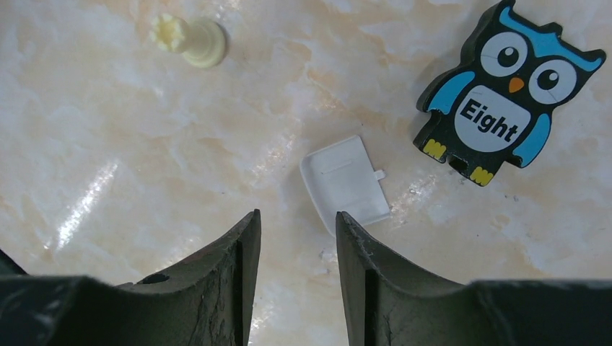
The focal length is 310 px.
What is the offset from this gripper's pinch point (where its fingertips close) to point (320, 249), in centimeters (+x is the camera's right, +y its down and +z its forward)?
(1.2, 2.4, 3.6)

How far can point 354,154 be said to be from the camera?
16.6cm

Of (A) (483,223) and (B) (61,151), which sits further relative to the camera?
(B) (61,151)

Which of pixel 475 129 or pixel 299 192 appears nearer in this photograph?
pixel 475 129

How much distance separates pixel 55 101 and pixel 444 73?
220 millimetres

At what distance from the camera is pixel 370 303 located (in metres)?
0.07

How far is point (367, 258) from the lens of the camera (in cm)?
9.0

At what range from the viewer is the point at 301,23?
0.505 ft

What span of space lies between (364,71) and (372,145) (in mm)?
37

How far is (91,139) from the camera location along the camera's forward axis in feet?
0.62

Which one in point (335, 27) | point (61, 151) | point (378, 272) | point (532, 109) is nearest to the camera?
point (378, 272)

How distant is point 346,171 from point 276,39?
0.08 m

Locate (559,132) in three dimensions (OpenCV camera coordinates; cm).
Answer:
(12.2, -2.0, 14.9)

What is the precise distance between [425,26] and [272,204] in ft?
0.40

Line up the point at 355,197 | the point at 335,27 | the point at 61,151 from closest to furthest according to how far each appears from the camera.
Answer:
the point at 335,27, the point at 355,197, the point at 61,151

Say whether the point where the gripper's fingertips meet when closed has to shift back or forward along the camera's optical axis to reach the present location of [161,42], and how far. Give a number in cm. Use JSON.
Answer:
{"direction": "back", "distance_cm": 1.9}

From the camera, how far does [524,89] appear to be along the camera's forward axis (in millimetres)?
130

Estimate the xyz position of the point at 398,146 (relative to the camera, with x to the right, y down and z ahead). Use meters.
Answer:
(0.048, -0.015, 0.162)

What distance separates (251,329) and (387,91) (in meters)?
0.17

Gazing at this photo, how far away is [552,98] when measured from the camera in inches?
5.07

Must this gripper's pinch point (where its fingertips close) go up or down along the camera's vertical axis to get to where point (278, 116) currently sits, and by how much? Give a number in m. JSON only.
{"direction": "up", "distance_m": 0.052}

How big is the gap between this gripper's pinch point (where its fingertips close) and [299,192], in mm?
30

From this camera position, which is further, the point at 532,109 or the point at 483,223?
the point at 483,223

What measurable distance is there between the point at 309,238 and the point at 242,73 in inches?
3.93

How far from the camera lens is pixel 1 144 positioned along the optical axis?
0.20m

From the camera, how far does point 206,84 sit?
169 millimetres

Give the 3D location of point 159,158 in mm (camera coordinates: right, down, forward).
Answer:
(-88, -10, 186)
